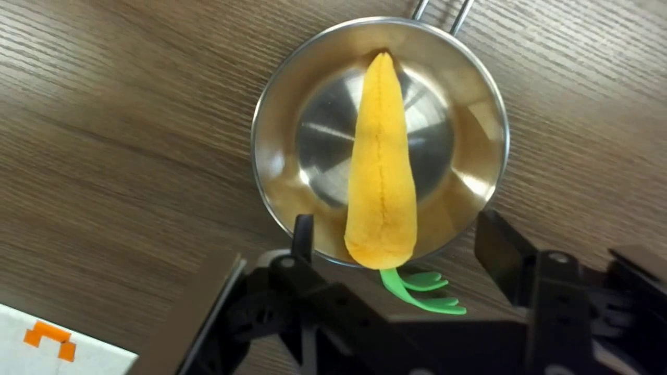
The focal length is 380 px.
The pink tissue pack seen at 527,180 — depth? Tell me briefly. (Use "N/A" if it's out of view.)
N/A
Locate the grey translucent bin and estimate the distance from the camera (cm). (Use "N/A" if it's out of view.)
N/A
